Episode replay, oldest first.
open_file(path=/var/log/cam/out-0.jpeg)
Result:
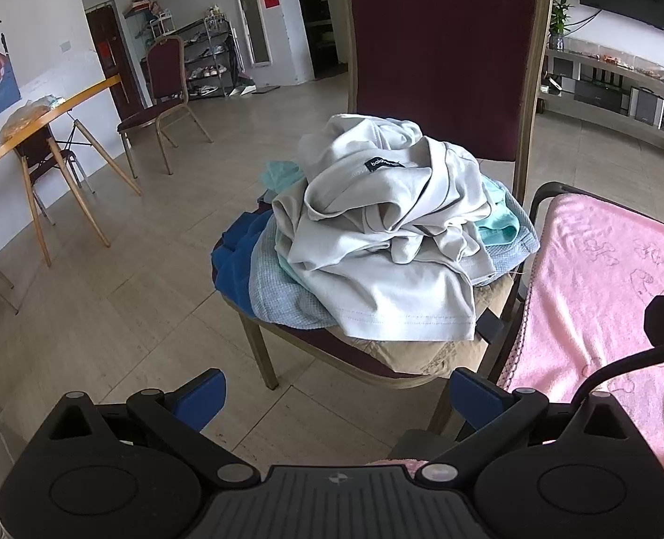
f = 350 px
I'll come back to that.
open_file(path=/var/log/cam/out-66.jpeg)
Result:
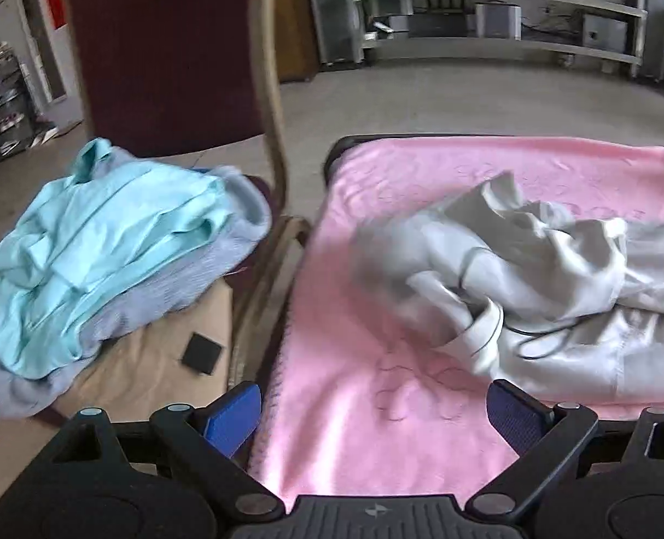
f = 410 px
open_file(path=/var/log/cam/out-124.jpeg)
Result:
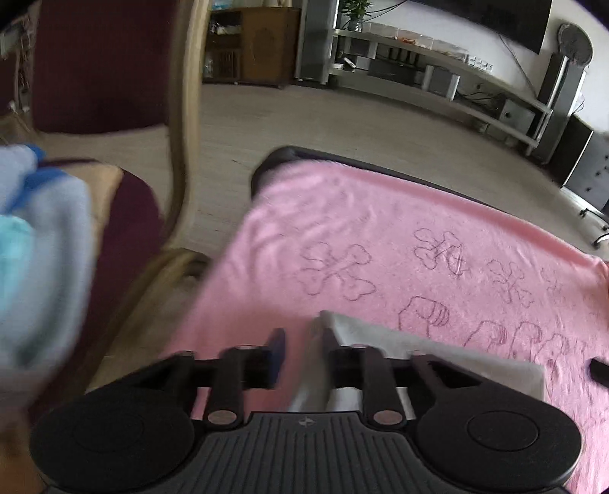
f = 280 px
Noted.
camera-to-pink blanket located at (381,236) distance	26 centimetres
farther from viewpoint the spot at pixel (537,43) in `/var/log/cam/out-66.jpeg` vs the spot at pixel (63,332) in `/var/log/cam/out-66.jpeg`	the spot at pixel (537,43) in `/var/log/cam/out-66.jpeg`
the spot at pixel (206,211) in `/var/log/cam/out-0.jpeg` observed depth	148 centimetres
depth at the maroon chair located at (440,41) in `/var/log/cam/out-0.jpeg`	44 centimetres
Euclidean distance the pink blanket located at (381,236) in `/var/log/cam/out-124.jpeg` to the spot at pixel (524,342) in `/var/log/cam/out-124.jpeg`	18 centimetres
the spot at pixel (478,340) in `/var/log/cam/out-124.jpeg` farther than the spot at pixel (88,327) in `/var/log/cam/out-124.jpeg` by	5 centimetres
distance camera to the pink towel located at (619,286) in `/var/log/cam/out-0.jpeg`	37 centimetres
